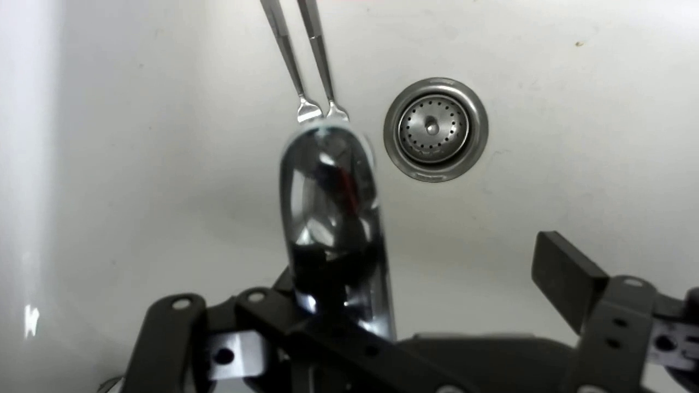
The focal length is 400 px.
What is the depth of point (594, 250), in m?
0.450
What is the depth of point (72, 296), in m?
0.305
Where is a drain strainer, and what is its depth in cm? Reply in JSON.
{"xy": [435, 126], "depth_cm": 44.5}
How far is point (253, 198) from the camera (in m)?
0.457
